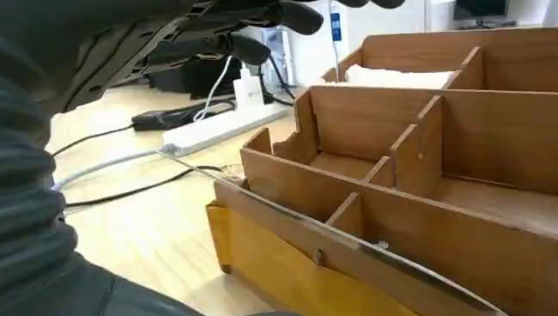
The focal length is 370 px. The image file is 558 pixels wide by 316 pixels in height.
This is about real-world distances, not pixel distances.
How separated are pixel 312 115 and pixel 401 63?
0.241ft

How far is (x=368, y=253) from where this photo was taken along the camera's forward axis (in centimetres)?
13.3

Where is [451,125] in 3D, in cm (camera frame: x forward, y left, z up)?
(18.9, -9.3, 1.7)

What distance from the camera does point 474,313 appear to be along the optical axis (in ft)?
0.338

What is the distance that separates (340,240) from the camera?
144mm

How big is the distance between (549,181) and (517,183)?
0.049 ft

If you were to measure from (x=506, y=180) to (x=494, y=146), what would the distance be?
2.0 cm

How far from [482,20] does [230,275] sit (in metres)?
2.455

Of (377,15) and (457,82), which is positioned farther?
(377,15)

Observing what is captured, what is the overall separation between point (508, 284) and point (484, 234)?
0.067 ft

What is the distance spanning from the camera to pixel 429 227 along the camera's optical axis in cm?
14.3

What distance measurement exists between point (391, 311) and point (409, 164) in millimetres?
77

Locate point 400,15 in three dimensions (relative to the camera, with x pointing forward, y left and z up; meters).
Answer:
(0.555, -0.190, 0.224)

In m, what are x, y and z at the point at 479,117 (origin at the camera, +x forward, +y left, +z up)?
(0.176, -0.101, 0.021)

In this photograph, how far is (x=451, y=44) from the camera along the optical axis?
8.67 inches

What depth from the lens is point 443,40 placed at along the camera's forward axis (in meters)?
0.224

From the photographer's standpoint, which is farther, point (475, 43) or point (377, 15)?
point (377, 15)

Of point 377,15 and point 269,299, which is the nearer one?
point 269,299

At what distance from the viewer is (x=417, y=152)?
7.27 inches

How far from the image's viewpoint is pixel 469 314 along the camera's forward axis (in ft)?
0.343

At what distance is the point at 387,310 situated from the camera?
134mm
